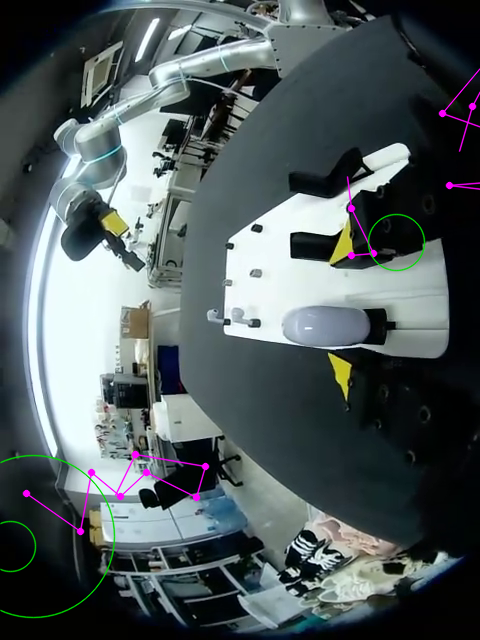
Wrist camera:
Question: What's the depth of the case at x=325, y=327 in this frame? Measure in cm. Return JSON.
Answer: {"estimate_cm": 10.6}

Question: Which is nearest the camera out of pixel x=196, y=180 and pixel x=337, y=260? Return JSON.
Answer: {"estimate": "pixel x=337, y=260"}

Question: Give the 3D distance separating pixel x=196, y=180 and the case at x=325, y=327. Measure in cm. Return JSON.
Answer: {"estimate_cm": 397.9}

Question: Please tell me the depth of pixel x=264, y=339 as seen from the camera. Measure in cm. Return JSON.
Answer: {"estimate_cm": 24.0}

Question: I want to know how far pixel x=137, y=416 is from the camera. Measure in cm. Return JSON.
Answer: {"estimate_cm": 246.3}

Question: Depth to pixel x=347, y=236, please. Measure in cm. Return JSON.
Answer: {"estimate_cm": 8.9}

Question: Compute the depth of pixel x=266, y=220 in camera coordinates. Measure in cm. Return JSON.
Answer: {"estimate_cm": 25.2}

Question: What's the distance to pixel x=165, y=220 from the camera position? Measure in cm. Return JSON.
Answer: {"estimate_cm": 210.7}

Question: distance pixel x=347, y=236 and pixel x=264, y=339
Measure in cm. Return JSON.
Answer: {"estimate_cm": 17.0}

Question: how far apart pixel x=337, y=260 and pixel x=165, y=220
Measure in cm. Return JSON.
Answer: {"estimate_cm": 243.4}

